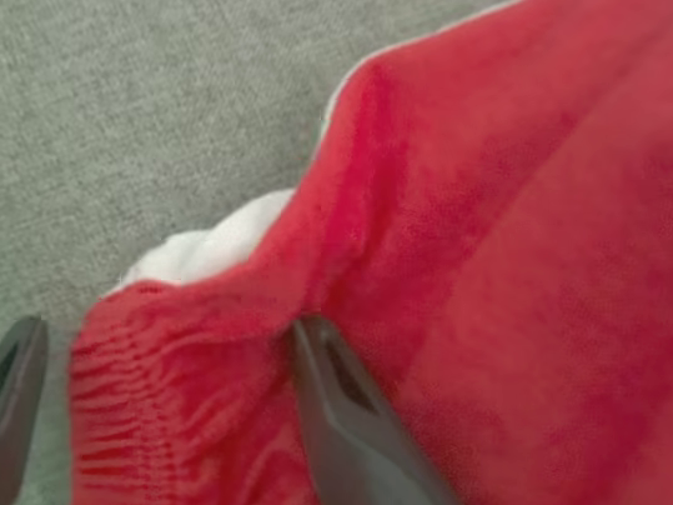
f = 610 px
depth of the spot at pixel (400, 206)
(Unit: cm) 10.8
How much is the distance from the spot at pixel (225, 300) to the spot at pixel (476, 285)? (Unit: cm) 3.8
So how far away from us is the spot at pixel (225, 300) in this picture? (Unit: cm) 10.0
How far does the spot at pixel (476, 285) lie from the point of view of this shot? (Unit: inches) 3.7
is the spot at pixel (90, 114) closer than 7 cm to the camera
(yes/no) no
